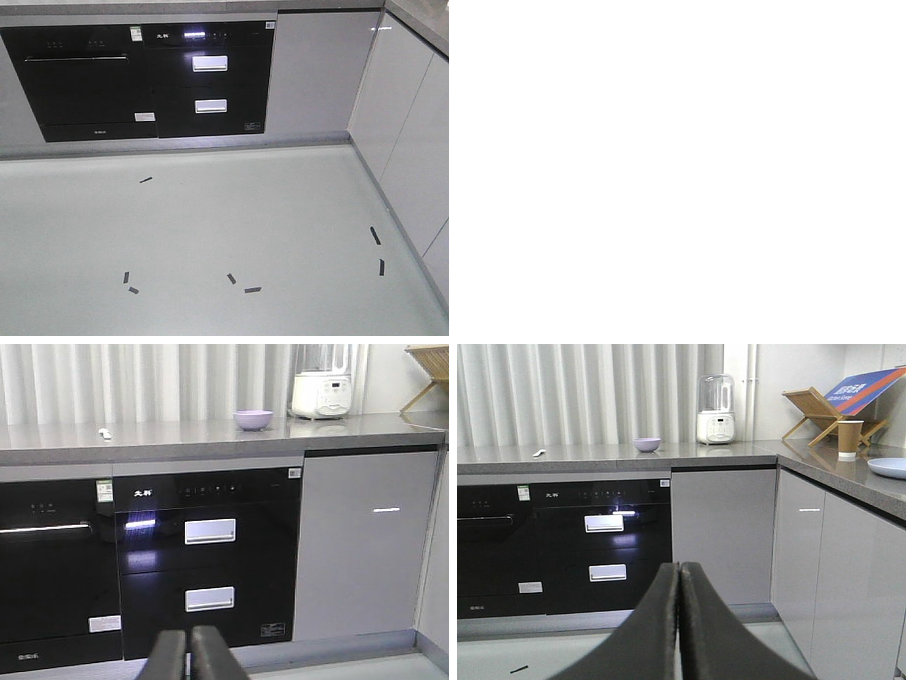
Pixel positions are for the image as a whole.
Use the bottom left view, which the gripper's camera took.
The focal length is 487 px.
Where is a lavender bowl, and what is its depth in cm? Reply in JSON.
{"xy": [253, 420], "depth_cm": 158.2}
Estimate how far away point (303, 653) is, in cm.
174.1
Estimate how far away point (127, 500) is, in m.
1.426
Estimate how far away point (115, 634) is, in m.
1.566
